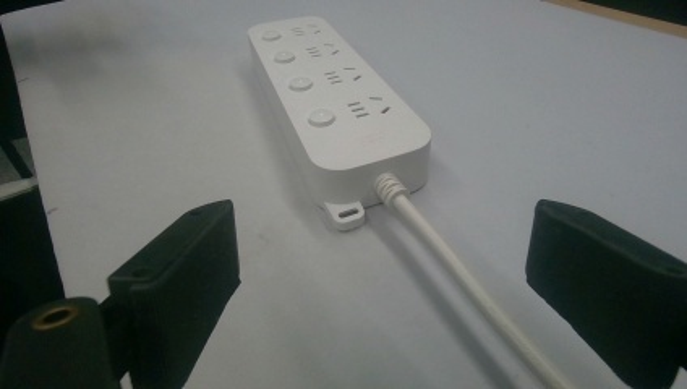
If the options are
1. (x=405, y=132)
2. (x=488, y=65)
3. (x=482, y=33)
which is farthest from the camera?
(x=482, y=33)

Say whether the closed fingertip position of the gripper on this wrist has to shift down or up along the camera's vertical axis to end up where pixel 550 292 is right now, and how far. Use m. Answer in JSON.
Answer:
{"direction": "down", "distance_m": 0.017}

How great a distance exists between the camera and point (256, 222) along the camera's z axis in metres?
0.186

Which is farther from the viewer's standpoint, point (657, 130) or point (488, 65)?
point (488, 65)

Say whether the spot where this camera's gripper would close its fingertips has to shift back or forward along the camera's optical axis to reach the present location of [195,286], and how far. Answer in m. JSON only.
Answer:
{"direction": "back", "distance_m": 0.041}

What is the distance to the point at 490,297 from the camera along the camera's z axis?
0.465 feet

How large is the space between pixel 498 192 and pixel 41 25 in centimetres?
50.4

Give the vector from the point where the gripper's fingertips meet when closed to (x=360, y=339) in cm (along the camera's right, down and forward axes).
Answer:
(-0.2, 5.2, 2.9)

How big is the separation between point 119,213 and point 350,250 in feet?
0.427

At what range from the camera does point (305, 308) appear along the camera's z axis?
0.497 feet

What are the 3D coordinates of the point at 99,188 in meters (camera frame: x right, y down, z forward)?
(-0.144, -0.003, 0.207)

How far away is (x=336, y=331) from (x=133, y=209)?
0.133 metres

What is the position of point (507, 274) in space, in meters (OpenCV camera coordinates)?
(0.076, 0.037, 0.161)

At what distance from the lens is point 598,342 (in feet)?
0.238

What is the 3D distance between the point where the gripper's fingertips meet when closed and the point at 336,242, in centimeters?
6.8

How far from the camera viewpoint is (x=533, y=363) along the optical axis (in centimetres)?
12.9

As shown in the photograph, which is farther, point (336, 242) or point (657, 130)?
point (657, 130)

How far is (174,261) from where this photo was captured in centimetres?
6.5

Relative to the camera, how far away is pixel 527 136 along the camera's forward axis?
235 millimetres

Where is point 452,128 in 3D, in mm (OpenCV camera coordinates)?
(75, -45, 242)

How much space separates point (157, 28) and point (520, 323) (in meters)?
0.435

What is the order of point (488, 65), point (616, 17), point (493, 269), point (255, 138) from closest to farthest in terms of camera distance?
point (493, 269) → point (255, 138) → point (488, 65) → point (616, 17)

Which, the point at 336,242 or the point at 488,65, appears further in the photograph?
the point at 488,65

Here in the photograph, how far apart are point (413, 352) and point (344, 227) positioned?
6.6cm

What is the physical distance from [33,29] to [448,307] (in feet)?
1.646

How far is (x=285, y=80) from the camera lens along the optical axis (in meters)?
0.230

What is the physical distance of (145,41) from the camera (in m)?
0.359
